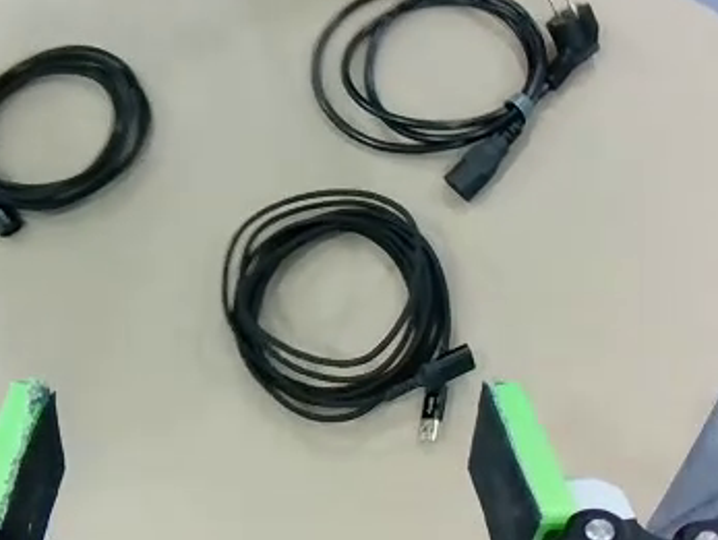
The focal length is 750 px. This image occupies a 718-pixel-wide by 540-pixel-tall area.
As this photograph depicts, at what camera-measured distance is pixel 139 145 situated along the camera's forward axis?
0.515 meters

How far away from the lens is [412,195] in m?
0.496

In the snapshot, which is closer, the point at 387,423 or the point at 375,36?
the point at 387,423

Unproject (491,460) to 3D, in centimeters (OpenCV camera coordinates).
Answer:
(2.4, 3.3, 12.9)

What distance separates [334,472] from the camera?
1.433 ft

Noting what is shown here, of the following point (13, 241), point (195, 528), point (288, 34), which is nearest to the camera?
point (195, 528)

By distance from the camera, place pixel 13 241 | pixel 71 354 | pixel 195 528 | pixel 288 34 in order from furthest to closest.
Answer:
pixel 288 34 → pixel 13 241 → pixel 71 354 → pixel 195 528

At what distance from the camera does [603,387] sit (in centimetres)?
44.4

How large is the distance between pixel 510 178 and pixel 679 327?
15.0 centimetres

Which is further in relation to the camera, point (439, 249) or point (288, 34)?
point (288, 34)

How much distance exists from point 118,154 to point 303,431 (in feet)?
0.768

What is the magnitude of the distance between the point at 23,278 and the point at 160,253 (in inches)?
4.07

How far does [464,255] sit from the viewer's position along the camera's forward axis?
0.480 m

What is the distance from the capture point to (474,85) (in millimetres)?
524

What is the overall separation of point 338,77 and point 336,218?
12.1 centimetres

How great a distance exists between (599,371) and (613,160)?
146mm

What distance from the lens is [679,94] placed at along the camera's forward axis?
1.676 ft

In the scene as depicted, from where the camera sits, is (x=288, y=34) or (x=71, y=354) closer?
(x=71, y=354)

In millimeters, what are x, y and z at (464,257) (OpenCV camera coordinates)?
(68, -7, 479)

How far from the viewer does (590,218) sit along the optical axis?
48.2 centimetres

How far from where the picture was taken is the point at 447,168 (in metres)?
0.501

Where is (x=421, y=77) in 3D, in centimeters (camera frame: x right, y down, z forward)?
(4.7, -13.7, 52.9)

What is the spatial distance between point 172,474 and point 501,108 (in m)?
0.318
